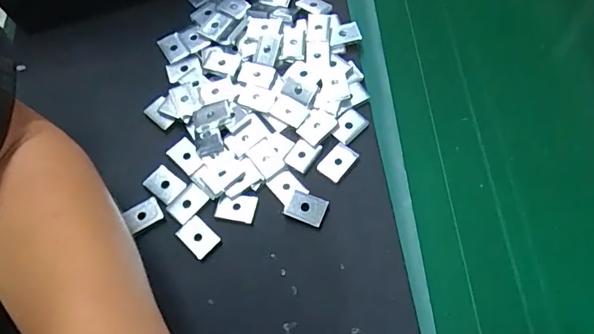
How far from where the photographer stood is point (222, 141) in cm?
34.9

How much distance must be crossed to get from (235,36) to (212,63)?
40 millimetres

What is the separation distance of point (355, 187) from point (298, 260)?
0.07 m

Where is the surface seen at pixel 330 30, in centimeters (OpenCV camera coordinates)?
(2.9, -11.8, 38.5)

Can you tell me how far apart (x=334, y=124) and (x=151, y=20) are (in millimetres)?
205

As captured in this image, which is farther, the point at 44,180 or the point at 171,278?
the point at 171,278

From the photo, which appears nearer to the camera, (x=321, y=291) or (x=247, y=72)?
(x=321, y=291)

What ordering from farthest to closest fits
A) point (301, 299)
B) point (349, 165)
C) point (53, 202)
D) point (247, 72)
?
point (247, 72), point (349, 165), point (301, 299), point (53, 202)

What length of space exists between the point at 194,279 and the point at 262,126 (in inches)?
4.84

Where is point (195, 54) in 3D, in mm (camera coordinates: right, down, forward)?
(-86, -97, 395)

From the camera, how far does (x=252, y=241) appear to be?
32.4 cm

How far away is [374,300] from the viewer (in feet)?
0.97

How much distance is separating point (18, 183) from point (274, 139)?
165 mm

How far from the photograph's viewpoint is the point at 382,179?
33.5 centimetres

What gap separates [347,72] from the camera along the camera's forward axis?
0.36m

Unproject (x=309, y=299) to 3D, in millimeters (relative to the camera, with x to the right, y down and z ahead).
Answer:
(9, 88, 302)

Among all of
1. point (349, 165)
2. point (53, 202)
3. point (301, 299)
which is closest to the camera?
point (53, 202)

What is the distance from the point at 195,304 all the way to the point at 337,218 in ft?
0.37

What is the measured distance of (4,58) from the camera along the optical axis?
10.57 inches

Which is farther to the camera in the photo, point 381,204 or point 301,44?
point 301,44

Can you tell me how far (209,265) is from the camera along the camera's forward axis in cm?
32.1

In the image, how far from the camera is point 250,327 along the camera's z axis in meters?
0.30

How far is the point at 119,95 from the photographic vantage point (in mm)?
384
